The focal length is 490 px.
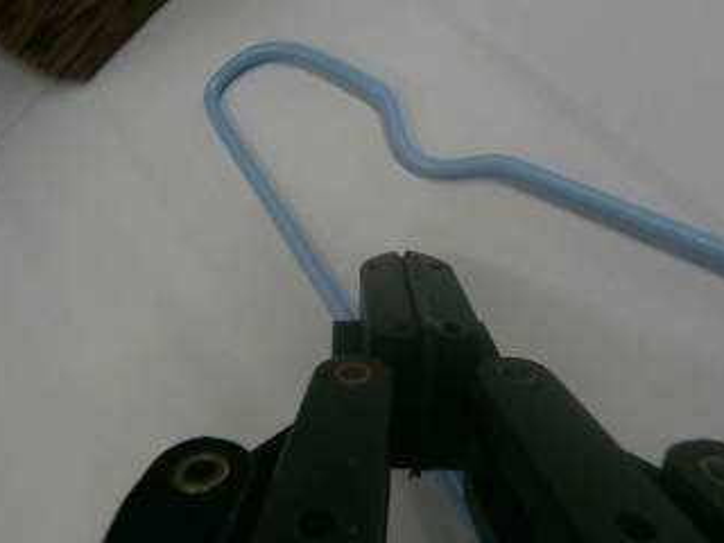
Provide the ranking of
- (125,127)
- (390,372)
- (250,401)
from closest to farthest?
(390,372)
(250,401)
(125,127)

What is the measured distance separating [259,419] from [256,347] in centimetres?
1.7

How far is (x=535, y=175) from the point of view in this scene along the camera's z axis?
0.362 ft

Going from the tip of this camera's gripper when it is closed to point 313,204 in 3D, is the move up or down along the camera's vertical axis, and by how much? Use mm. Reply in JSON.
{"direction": "up", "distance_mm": 24}

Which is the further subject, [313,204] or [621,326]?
[313,204]

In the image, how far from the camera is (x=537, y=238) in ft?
0.35

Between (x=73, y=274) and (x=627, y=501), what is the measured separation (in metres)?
0.15

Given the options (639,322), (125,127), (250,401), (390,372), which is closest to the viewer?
(390,372)

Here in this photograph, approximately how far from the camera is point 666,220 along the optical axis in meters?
0.10

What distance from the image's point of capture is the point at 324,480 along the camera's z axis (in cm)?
4.9

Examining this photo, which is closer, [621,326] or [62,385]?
[621,326]

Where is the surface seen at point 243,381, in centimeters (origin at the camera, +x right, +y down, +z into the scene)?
(-2.9, 2.7, 12.1)

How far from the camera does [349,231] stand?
12.2 centimetres

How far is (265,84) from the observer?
14.1 cm

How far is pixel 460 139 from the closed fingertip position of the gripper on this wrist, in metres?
0.04

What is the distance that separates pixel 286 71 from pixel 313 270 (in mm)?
60

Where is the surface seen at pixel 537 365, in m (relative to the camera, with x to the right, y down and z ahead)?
(0.025, 0.013, 0.069)

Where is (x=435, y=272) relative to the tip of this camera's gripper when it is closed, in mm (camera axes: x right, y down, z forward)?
(6, -6, -21)

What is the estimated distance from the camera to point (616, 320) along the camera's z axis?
0.10 metres

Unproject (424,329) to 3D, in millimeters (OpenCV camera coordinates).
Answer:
(9, 8, 72)

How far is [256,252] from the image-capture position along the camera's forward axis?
0.13 metres

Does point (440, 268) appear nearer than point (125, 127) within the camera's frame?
Yes

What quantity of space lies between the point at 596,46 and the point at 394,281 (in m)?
0.08

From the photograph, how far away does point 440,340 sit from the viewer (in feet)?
0.23

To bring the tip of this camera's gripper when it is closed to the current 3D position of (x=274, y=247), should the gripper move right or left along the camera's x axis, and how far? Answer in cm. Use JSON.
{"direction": "left", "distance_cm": 3.0}

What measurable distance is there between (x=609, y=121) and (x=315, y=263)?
7.4cm

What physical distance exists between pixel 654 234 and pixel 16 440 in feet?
0.57
